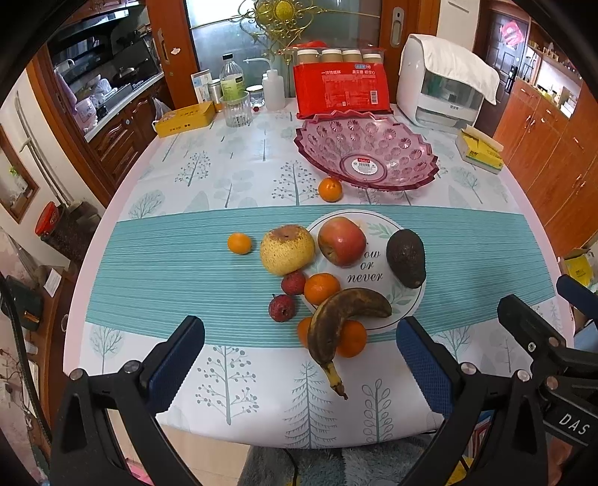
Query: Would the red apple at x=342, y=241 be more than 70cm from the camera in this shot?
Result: No.
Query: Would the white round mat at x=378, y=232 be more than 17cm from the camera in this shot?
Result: Yes.
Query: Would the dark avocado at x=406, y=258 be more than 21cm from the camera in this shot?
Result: Yes.
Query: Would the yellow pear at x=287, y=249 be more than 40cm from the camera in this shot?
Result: No.
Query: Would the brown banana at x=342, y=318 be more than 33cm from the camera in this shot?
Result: No.
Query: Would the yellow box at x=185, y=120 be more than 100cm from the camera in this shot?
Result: No.
